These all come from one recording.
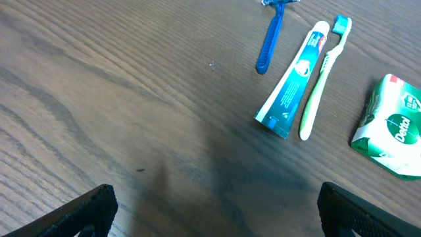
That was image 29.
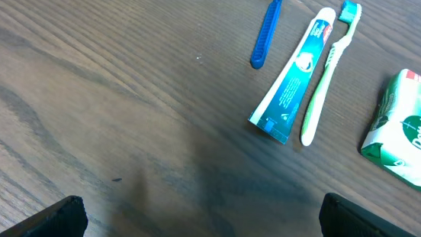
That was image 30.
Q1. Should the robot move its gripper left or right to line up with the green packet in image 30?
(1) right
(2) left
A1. 1

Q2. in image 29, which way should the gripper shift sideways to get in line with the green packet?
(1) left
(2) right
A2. 2

